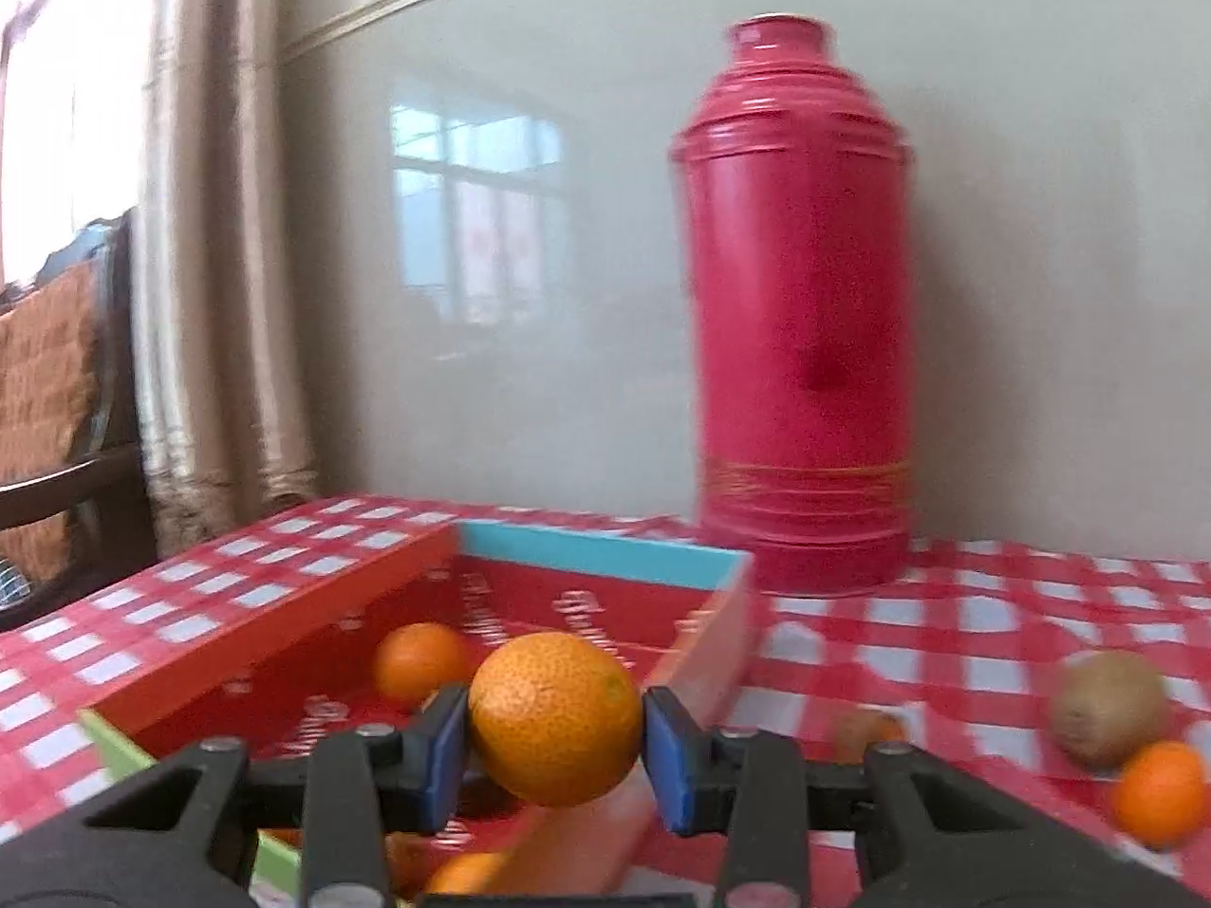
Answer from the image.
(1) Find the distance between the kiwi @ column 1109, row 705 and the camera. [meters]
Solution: 0.200 m, roughly.
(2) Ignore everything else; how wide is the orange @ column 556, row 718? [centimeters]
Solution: I'd estimate 3.0 cm.
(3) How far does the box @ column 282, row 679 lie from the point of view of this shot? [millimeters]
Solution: It's roughly 287 mm from the lens.
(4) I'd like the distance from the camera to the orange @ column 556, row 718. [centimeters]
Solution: The depth is 11.5 cm.
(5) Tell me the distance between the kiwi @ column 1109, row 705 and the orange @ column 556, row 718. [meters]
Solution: Best guess: 0.228 m.
